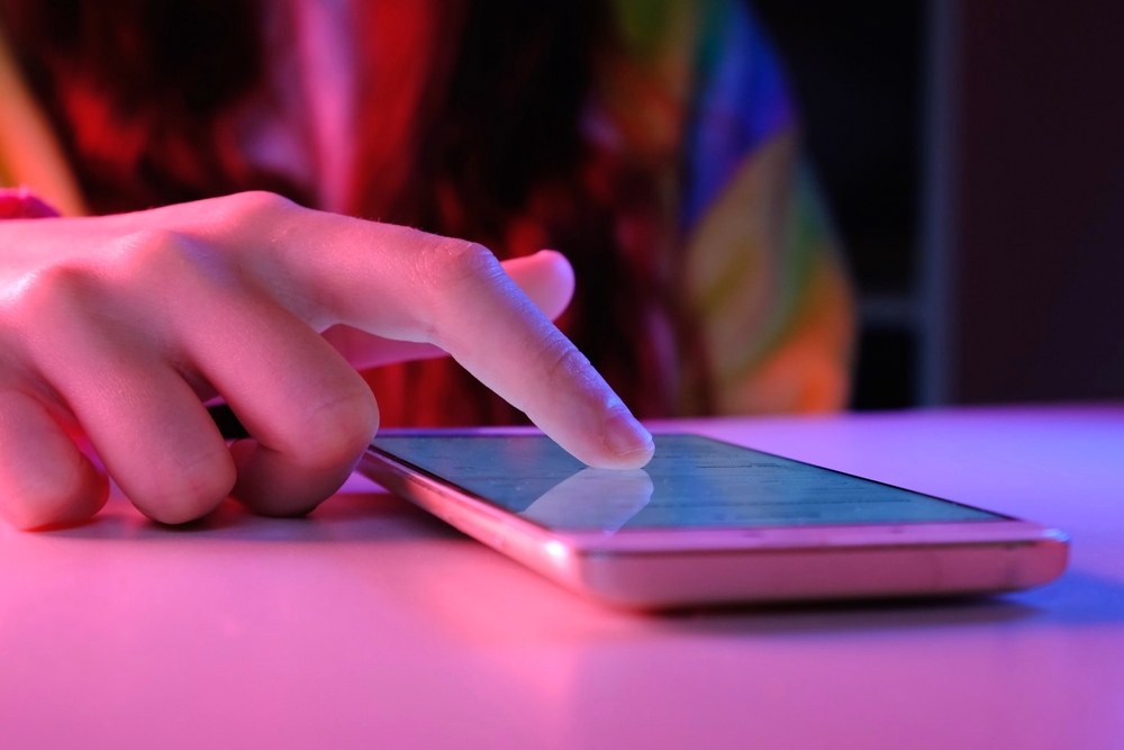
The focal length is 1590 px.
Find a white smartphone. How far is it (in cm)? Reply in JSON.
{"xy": [708, 521], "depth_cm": 24.6}
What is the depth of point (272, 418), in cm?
30.3
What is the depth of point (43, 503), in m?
0.304
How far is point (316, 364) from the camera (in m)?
0.304
